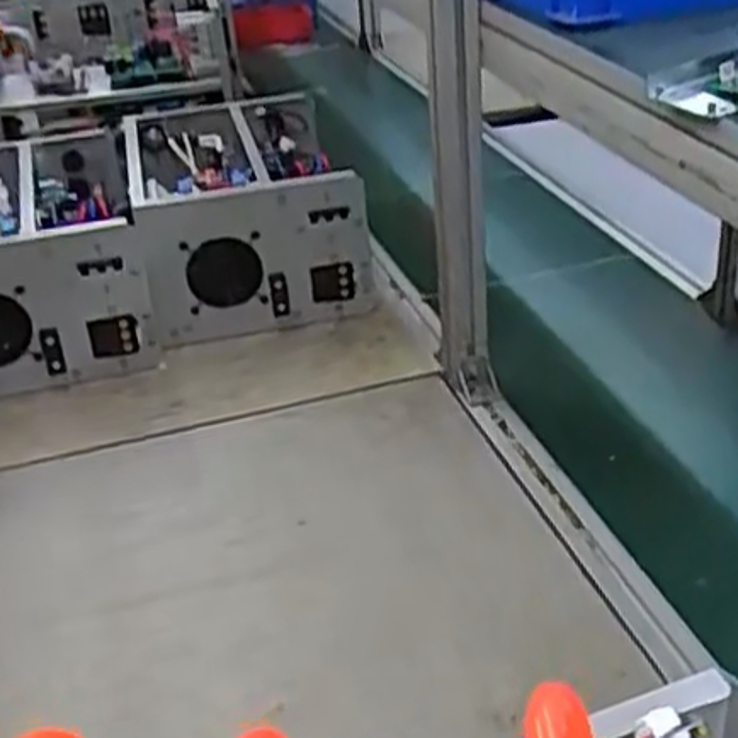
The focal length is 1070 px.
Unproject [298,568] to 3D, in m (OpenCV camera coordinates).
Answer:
(-0.062, 0.176, 0.940)

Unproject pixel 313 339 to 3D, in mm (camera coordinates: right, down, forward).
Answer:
(-66, -35, 1295)

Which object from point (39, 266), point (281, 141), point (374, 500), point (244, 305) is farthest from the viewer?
point (281, 141)

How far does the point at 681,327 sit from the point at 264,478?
555mm

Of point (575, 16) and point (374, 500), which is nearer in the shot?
point (575, 16)

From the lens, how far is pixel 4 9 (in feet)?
6.652

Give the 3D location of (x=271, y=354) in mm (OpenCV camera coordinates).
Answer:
(-113, -16, 1257)

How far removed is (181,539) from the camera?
0.956 m

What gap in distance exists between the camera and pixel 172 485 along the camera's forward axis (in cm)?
104.8

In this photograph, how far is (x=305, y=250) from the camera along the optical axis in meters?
1.273

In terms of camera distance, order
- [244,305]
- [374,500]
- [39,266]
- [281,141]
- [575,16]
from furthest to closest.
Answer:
[281,141] → [244,305] → [39,266] → [374,500] → [575,16]

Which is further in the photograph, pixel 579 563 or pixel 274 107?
pixel 274 107

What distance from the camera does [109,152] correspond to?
4.959ft

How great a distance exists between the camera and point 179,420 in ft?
3.766

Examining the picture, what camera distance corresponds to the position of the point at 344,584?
92.5 cm

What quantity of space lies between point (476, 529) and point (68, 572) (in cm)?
36.2

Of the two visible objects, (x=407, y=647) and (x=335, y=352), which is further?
(x=335, y=352)

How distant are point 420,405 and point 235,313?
10.78 inches

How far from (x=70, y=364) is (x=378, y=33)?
51.95 inches

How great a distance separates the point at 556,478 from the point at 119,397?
49.9 cm

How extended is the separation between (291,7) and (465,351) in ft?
5.502

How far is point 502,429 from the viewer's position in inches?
42.70

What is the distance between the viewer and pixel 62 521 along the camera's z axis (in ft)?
3.360
